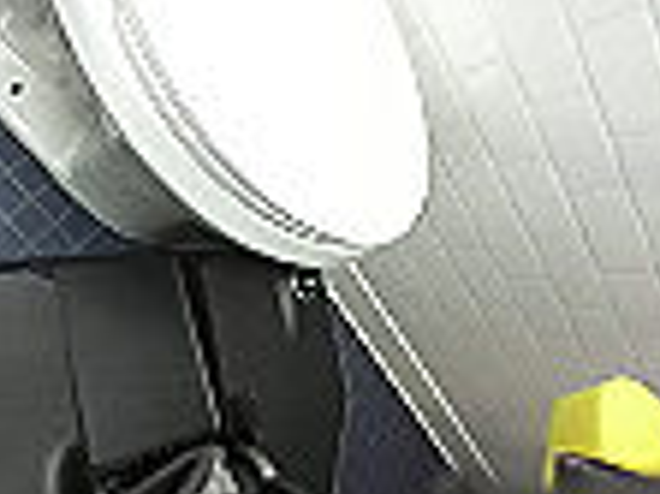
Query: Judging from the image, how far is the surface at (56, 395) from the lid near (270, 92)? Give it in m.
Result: 0.394 metres
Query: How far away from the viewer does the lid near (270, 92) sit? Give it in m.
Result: 0.563 metres
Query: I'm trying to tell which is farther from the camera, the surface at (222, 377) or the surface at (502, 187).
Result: The surface at (502, 187)
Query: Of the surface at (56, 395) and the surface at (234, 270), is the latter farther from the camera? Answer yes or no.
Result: Yes
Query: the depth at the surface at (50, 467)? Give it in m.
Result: 0.514 metres
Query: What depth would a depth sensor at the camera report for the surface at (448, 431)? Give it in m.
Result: 1.479 metres
